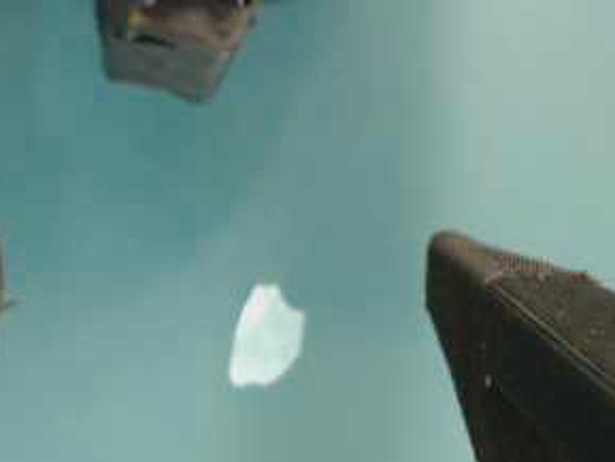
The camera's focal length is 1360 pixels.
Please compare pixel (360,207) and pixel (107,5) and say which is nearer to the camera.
Pixel (107,5)
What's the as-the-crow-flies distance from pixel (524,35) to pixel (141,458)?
About 10.5 cm
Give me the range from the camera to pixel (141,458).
About 23.4 cm
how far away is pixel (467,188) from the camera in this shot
About 24.8 cm
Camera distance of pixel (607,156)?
About 25.3 cm
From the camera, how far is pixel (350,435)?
About 23.9 cm
